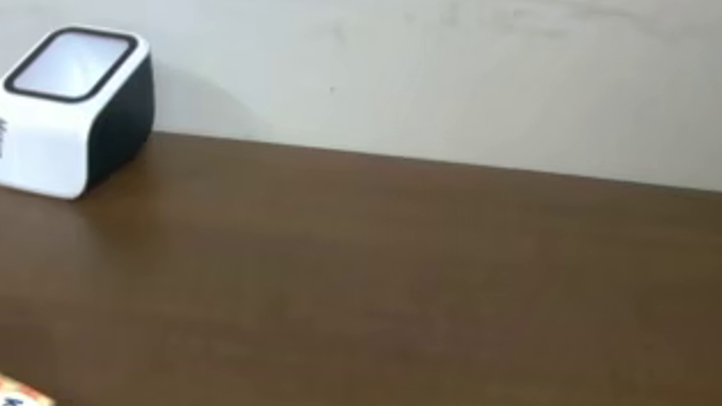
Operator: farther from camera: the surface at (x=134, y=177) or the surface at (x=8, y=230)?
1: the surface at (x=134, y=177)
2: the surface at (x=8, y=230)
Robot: 1
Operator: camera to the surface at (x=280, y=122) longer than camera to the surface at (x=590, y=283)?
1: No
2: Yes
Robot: 2
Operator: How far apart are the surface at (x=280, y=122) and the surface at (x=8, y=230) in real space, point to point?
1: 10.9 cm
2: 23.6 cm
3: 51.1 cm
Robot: 2
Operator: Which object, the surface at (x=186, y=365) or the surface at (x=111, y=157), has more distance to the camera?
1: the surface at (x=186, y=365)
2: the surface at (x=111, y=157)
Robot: 2
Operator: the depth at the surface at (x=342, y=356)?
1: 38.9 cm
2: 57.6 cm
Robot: 1
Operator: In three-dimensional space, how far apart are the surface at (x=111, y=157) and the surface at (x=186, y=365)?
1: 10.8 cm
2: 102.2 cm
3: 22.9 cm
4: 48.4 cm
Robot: 3
